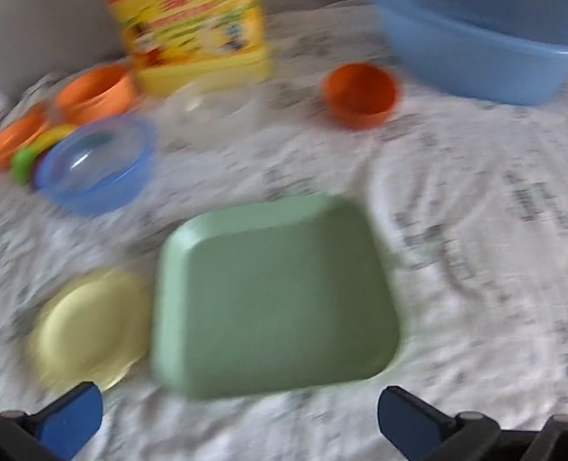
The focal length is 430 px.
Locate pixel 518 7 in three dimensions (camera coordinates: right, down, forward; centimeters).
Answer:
(29.8, -28.7, 42.6)

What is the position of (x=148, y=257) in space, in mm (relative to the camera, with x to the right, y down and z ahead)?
(-98, 19, 300)

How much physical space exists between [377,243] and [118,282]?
0.580ft

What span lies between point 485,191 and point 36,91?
59.3 centimetres

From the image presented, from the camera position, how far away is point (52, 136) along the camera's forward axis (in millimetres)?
411

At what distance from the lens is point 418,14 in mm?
312

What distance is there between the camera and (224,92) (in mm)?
429

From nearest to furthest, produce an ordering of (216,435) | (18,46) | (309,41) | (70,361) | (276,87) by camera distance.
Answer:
(216,435), (70,361), (276,87), (309,41), (18,46)

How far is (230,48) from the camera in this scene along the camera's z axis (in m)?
0.41

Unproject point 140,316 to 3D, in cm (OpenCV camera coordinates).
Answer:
(-9.1, 5.4, 25.8)

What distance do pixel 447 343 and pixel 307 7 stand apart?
450 millimetres

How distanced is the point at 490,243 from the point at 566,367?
0.10 m

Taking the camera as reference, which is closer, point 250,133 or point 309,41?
point 250,133

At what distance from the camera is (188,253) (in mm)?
296

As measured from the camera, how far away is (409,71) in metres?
0.42

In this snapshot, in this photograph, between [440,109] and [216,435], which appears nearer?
[216,435]

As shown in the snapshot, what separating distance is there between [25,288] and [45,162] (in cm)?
11.2

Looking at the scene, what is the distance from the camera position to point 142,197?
1.133 ft

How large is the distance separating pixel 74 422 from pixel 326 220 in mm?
229

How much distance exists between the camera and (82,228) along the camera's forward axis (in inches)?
13.13

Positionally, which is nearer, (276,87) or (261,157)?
(261,157)

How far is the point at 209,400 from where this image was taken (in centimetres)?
22.3

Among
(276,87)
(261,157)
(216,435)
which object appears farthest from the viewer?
(276,87)
